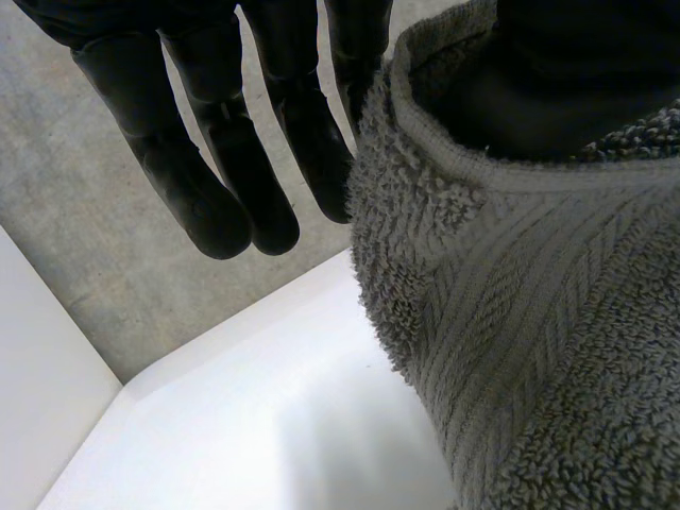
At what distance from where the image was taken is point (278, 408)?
31.9 centimetres

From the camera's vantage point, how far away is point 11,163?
1.813ft

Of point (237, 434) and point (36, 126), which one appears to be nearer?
point (237, 434)

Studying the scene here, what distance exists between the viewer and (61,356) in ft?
1.718

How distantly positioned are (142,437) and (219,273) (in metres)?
0.273

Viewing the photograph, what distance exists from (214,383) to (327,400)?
0.185 meters

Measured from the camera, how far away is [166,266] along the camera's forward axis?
0.611 metres

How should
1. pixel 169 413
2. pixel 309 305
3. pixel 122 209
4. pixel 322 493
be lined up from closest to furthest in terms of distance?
pixel 322 493
pixel 169 413
pixel 309 305
pixel 122 209

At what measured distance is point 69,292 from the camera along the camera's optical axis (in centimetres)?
59.1

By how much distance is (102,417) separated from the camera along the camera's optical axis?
519mm

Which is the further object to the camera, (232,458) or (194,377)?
(194,377)

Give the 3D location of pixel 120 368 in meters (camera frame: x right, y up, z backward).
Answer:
(-0.328, -0.163, -0.617)

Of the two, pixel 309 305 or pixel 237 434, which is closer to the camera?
pixel 237 434

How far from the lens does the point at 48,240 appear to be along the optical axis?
57.6 cm

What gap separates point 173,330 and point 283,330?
247 millimetres

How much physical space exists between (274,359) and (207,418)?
0.079 m

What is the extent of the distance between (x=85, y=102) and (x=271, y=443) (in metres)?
0.528

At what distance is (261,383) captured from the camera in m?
0.374

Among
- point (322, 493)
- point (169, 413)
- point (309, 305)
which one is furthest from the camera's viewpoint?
point (309, 305)

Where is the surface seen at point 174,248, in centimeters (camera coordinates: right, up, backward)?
(-24.4, 1.5, -61.0)

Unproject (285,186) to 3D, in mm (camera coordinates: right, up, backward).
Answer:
(-84, 108, -626)

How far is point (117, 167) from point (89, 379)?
29.1 centimetres

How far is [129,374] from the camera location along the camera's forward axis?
2.025ft
